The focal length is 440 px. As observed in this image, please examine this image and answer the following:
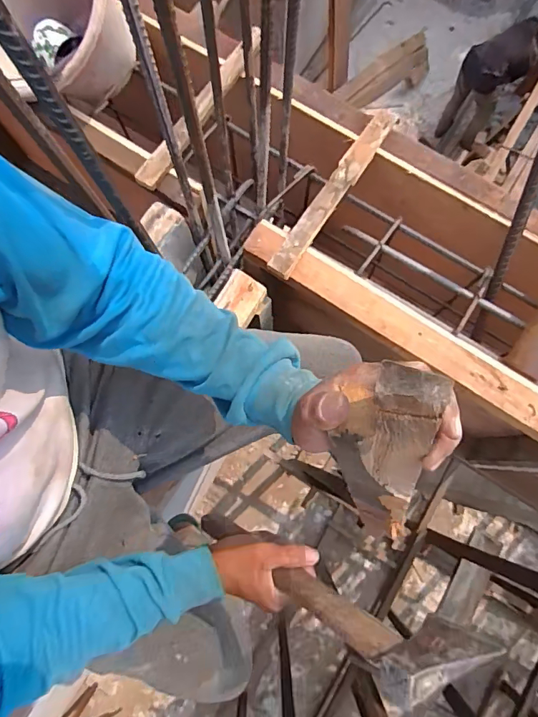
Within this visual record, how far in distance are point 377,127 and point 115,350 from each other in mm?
566

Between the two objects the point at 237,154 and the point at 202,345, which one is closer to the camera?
the point at 202,345

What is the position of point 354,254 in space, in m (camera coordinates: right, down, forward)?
(0.178, -0.216, 0.918)

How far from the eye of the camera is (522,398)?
2.106ft

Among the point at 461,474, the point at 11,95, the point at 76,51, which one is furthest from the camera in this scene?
the point at 461,474

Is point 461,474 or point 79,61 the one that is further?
point 461,474

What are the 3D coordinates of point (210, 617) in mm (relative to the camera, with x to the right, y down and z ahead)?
(-77, 341, 582)

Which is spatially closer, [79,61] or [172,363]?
[172,363]

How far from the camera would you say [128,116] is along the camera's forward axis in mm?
1048

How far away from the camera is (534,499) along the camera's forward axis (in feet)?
3.202

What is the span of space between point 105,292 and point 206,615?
1.467 feet

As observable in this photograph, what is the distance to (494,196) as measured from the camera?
27.46 inches

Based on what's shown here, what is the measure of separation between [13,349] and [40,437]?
0.300 feet

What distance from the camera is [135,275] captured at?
1.253 feet

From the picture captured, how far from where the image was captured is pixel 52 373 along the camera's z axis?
0.477 metres

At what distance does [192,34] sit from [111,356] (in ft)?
2.243

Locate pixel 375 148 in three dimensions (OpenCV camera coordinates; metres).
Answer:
(0.170, -0.336, 0.708)

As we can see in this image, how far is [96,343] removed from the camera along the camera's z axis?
1.318 ft

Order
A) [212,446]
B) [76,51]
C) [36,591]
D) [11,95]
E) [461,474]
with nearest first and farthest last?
1. [11,95]
2. [36,591]
3. [212,446]
4. [76,51]
5. [461,474]

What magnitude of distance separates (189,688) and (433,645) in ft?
1.256

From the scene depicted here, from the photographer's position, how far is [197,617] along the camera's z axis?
1.882 ft

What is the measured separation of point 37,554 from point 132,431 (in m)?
0.164

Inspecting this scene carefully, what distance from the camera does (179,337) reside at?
373 mm
